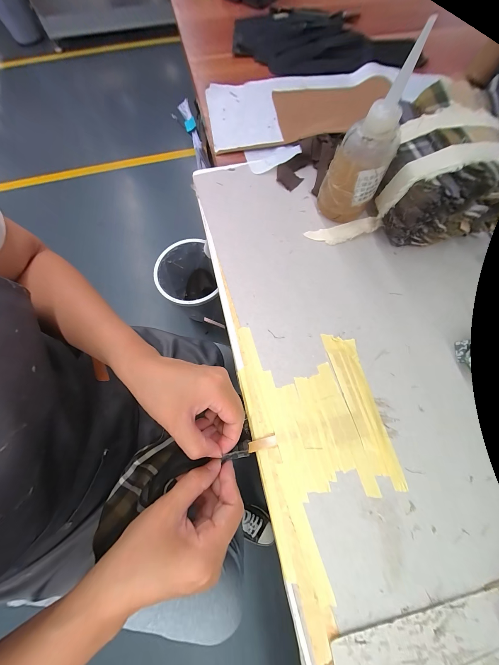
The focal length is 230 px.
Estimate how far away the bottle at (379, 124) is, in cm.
27.1
